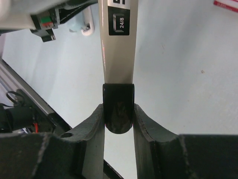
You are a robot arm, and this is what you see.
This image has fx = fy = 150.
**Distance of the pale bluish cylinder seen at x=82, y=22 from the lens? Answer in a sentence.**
The distance between the lens and the pale bluish cylinder seen at x=82, y=22 is 27.2 centimetres.

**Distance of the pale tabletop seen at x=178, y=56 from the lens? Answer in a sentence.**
The distance between the lens and the pale tabletop seen at x=178, y=56 is 22.1 centimetres.

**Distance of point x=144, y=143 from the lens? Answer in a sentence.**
The distance between the lens and point x=144, y=143 is 6.5 centimetres.

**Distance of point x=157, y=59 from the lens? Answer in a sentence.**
The distance between the lens and point x=157, y=59 is 23.9 centimetres.

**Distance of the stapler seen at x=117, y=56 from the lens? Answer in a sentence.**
The distance between the lens and the stapler seen at x=117, y=56 is 12.0 centimetres.

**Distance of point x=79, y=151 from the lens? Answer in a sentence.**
The distance between the lens and point x=79, y=151 is 4.9 centimetres.

